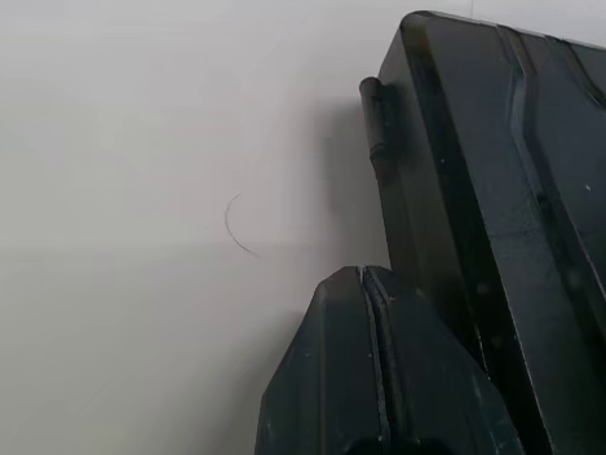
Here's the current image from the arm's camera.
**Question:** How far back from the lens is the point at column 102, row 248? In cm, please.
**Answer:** roughly 10.2cm

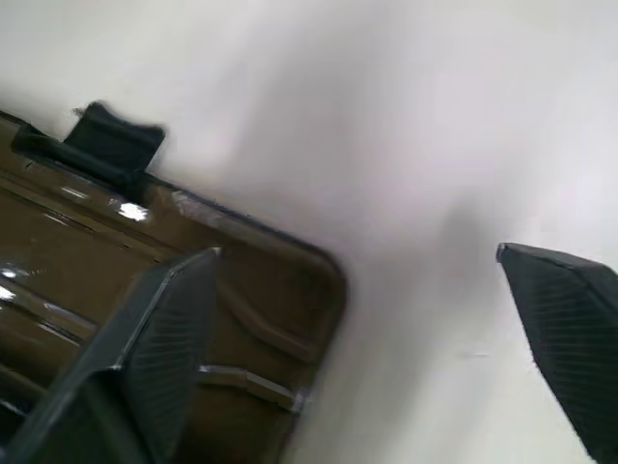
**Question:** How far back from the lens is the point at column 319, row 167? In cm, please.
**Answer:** roughly 13.3cm

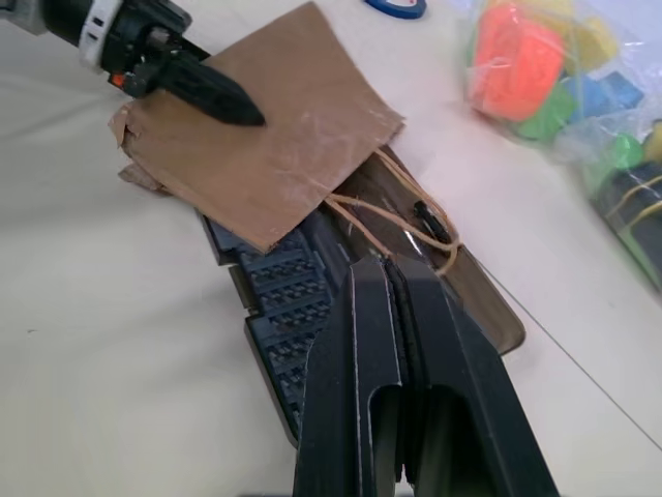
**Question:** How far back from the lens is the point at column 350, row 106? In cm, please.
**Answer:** roughly 30.7cm

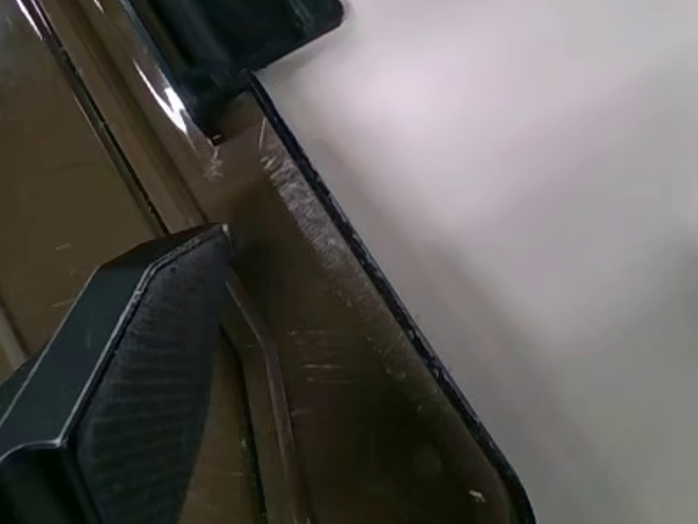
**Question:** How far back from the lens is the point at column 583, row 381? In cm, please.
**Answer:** roughly 9.9cm

